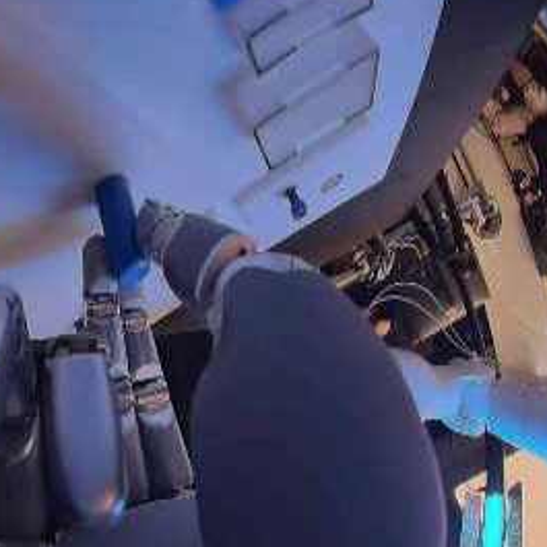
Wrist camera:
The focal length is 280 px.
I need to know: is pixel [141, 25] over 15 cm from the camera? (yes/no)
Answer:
No
